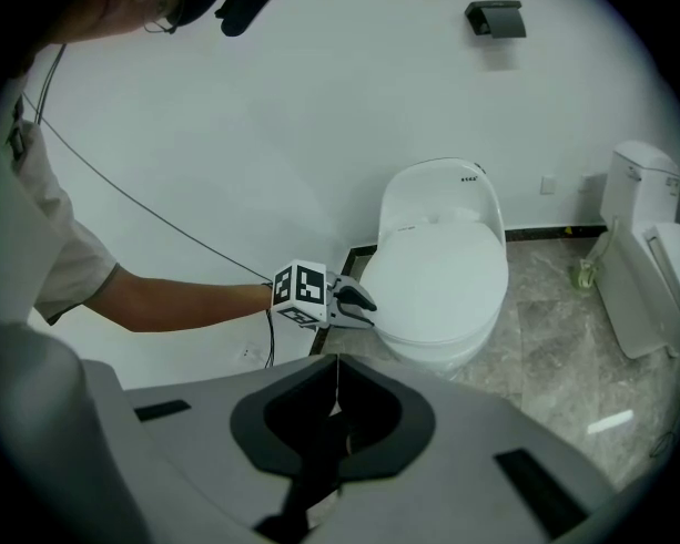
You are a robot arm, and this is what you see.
- toilet lid (x, y): (440, 272)
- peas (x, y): not visible
- lens-to-point (462, 284) distance: 37.3 cm
